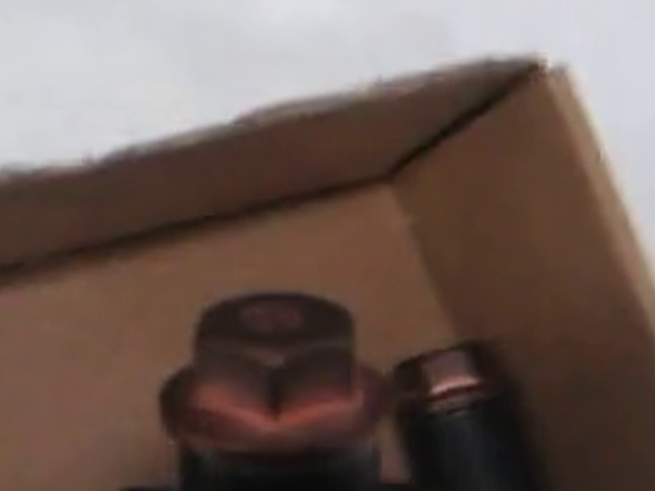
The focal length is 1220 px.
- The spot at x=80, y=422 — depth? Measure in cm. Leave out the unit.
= 20.2
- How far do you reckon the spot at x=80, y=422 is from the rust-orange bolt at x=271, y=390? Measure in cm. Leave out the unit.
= 11.2
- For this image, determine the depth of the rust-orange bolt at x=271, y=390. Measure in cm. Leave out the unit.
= 9.8
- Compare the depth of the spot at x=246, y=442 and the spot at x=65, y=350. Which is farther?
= spot at x=65, y=350
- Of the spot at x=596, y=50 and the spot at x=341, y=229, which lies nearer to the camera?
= spot at x=341, y=229
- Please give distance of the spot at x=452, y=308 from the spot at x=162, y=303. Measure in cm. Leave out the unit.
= 5.5
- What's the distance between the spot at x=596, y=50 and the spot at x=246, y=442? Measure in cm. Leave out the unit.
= 19.2
